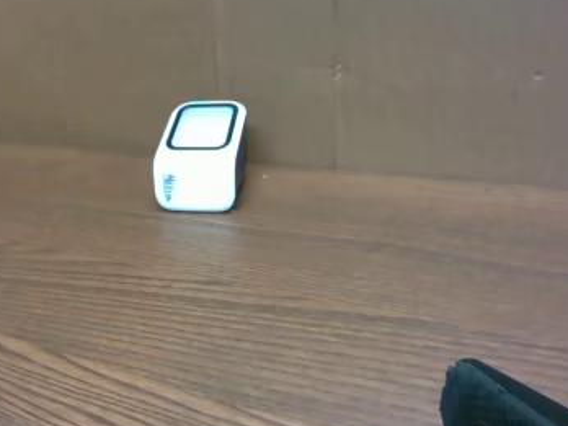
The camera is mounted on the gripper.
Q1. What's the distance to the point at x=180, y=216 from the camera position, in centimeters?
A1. Looks like 55.8 centimeters.

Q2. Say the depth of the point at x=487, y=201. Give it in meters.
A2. Looks like 0.570 meters.

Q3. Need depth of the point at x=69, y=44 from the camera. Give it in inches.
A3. Its depth is about 27.7 inches.

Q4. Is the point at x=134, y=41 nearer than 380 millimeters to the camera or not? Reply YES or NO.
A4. NO

